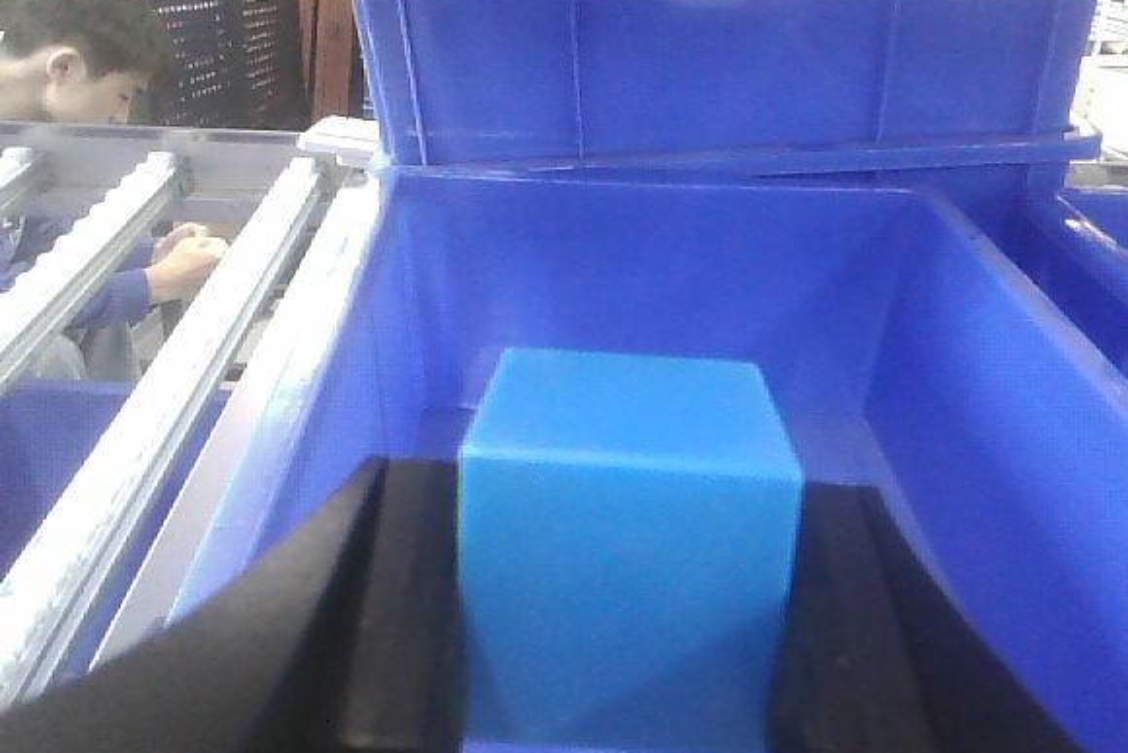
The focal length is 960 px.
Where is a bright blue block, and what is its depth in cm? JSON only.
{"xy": [629, 522], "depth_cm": 9.8}
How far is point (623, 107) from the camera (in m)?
0.596
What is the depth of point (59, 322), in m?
0.798
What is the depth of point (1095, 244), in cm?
54.8
